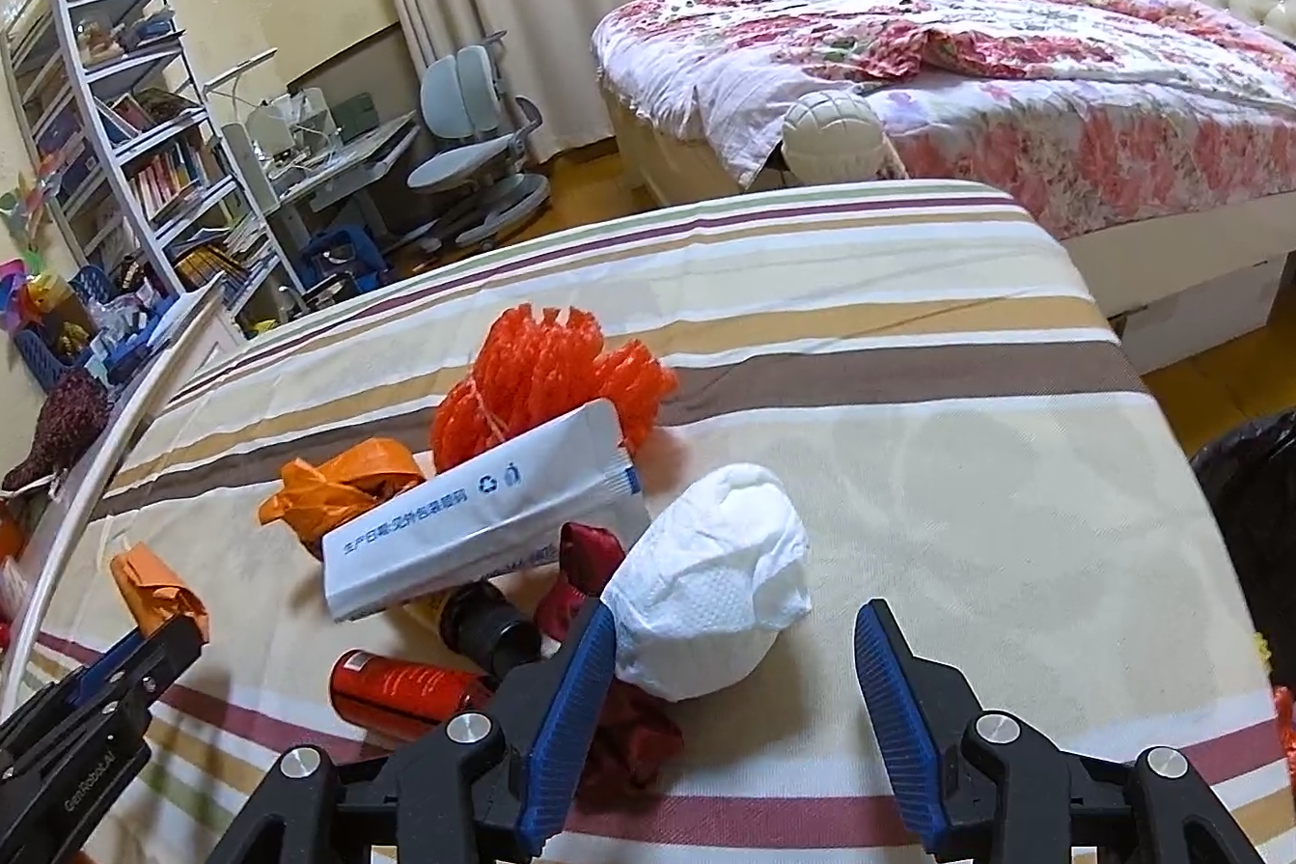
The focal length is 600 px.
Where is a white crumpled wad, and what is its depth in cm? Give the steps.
Location: (712, 584)
Opposite edges: (621, 679), (791, 503)
Size in the image = √((791 − 621)² + (679 − 503)²) = 245 px
True size ≈ 5.1 cm
Distance from the camera = focal length × true size ÷ size in the image = 600 × 5.1 ÷ 245 = 12.5 cm
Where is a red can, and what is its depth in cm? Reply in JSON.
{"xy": [399, 685], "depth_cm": 12.7}
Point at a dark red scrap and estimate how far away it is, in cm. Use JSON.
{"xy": [630, 738], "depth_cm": 11.9}
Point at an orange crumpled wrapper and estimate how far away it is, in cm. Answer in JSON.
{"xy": [341, 487], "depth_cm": 17.0}
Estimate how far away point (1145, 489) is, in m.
0.152
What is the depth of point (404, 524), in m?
0.136
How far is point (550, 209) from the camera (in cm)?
215.4
